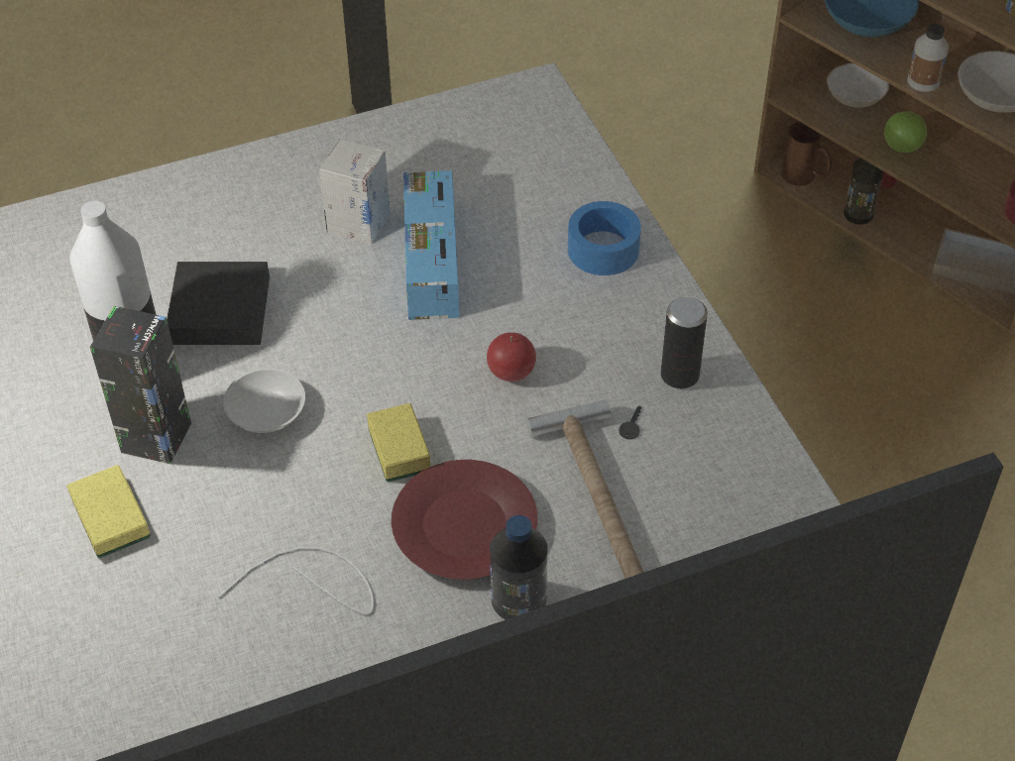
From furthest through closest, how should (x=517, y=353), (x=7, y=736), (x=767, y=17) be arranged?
(x=767, y=17) → (x=517, y=353) → (x=7, y=736)

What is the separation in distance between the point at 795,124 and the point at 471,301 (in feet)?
4.19

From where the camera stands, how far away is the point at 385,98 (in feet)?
11.77

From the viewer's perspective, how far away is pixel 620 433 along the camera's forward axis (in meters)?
2.23

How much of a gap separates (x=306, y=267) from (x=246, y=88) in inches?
53.68

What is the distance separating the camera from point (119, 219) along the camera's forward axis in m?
2.50

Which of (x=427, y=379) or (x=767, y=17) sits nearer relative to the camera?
(x=427, y=379)

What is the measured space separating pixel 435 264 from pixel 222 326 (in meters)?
0.31

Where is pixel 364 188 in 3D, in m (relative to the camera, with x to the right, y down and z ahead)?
(-0.203, -0.271, 2.382)

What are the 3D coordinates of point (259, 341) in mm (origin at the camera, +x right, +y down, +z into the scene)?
(-344, -54, 2335)

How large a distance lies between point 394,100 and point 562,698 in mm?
2135

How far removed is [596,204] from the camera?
8.039 feet

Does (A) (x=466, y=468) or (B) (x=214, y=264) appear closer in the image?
(A) (x=466, y=468)

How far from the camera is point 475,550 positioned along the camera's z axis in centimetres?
211.3

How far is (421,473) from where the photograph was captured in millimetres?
2176

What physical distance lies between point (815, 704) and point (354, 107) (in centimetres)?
201.0

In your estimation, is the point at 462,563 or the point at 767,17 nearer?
the point at 462,563

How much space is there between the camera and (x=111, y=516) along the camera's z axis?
2.12 metres

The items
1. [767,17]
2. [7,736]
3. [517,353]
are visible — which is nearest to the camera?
[7,736]

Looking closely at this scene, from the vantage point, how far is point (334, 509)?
2160mm

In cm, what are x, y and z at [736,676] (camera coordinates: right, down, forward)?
(25.7, 33.1, 188.6)

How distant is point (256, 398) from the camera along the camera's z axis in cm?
227.4

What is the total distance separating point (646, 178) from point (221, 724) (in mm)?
2133
